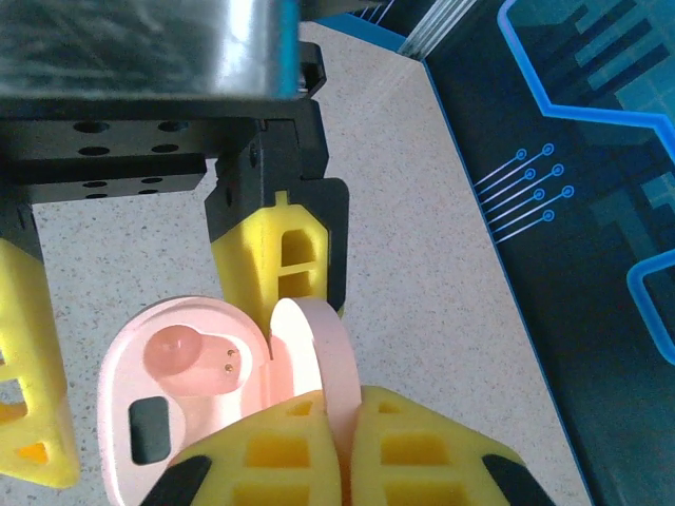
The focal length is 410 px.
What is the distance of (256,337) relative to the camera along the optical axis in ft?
0.349

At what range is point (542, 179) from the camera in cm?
62.5

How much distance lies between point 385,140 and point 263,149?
0.550 meters

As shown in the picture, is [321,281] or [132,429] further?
[321,281]

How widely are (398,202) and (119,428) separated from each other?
0.517 meters

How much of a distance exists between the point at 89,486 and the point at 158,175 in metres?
0.265

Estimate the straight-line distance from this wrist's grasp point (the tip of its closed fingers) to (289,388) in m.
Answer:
0.017

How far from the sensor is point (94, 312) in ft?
1.059

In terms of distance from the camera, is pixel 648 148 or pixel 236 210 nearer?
pixel 236 210

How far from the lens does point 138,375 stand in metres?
0.092

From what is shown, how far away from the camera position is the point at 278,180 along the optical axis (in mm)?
101

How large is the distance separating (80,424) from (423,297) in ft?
1.242

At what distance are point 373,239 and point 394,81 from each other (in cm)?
34.0

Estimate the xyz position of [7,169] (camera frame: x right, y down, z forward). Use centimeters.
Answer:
(-8.2, -2.2, 10.1)

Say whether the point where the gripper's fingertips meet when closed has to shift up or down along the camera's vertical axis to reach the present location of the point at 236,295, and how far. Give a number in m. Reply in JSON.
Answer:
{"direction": "up", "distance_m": 0.023}

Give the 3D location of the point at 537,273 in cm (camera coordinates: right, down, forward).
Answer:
(30.5, 2.5, 63.1)

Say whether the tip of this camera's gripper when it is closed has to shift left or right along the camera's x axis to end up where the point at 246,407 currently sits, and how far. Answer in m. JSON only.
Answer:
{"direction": "left", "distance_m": 0.025}

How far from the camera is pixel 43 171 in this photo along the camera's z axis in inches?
4.20

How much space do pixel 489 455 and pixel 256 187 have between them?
0.249ft

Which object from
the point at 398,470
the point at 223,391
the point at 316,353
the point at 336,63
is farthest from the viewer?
the point at 336,63

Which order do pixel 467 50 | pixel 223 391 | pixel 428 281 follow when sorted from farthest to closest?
pixel 467 50
pixel 428 281
pixel 223 391

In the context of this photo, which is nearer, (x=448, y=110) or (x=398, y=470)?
(x=398, y=470)

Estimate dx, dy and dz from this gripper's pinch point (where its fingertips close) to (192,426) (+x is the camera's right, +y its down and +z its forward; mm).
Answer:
(-36, 6, 5)

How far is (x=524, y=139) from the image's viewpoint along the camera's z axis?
0.651 meters

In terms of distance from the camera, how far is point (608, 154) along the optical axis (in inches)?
21.66

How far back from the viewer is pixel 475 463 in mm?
60

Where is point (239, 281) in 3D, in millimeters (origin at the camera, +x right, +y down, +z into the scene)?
(-29, 7, 121)
